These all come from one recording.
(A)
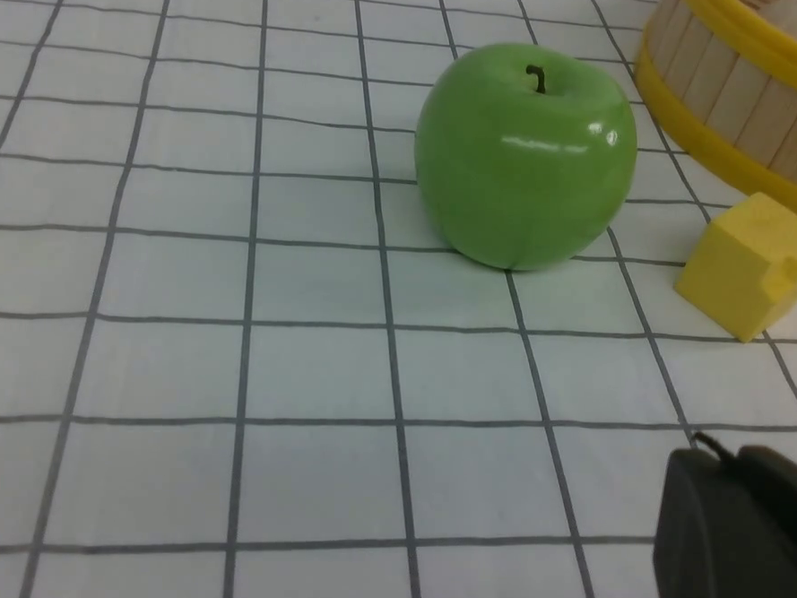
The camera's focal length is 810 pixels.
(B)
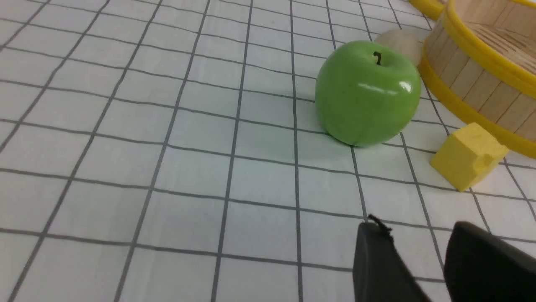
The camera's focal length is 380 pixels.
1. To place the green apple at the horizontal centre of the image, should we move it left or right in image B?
left
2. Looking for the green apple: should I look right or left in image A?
right
